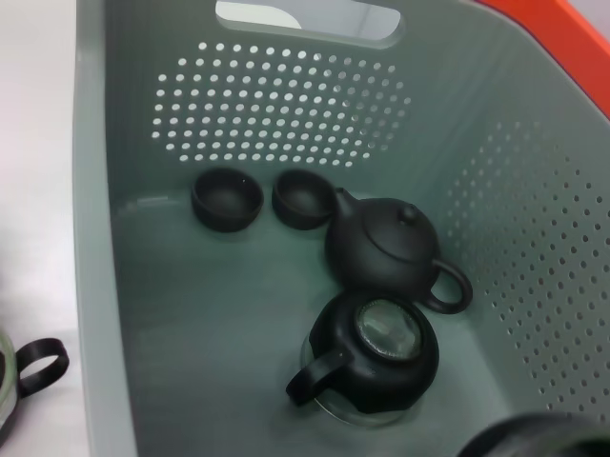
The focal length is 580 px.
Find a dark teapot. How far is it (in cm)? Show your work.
Position in the image: (382, 242)
Endpoints: (328, 231), (456, 266)
Apparent span = sqrt((456 - 328)^2 + (266 - 231)^2) = 133 px
Real span: about 9.2 cm
Distance = focal length * real span / apparent span = 580 * 9.2 / 133 = 40.1 cm
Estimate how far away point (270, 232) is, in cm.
41.3
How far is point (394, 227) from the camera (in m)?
0.382
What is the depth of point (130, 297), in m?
0.347
